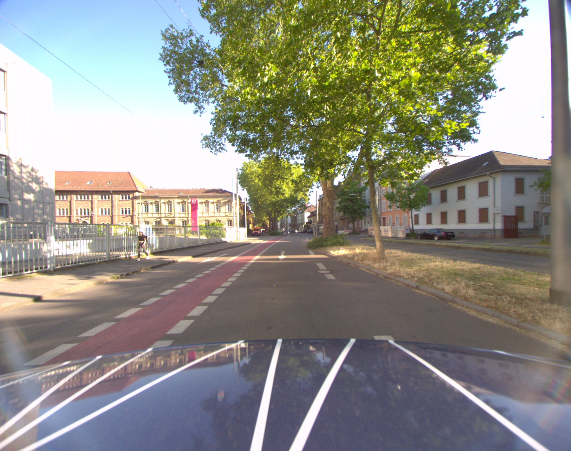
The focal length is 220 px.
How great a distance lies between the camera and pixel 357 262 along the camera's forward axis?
9.26m

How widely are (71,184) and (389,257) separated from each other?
69.5 meters

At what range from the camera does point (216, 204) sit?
5331 centimetres

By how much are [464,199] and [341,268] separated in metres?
30.6

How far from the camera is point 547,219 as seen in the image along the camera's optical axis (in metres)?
26.5

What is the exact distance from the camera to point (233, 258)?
43.6 ft

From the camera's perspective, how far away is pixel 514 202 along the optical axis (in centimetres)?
2571

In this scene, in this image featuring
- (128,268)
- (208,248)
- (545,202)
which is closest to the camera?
(128,268)

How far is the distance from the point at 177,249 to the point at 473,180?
1404 inches

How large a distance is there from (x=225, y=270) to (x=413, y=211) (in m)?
39.7

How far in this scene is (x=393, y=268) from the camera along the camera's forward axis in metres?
7.43

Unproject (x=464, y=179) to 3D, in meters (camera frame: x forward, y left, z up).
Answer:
(29.88, -23.99, 6.14)

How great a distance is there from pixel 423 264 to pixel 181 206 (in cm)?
5418

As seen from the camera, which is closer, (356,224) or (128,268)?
(128,268)

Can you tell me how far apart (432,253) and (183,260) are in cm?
1535

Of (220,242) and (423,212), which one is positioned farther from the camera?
(423,212)

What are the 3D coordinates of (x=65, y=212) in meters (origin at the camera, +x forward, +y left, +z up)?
(49.06, 51.35, 3.09)

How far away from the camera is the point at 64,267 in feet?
29.5

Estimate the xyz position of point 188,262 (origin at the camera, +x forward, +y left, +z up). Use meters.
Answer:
(12.39, 5.69, -2.16)

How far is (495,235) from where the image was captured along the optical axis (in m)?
26.0

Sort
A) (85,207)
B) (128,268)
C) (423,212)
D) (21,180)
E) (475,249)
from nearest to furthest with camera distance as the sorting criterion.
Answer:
(128,268) < (475,249) < (21,180) < (423,212) < (85,207)

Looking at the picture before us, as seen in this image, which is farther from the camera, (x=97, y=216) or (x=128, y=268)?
(x=97, y=216)

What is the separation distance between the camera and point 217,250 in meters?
18.3
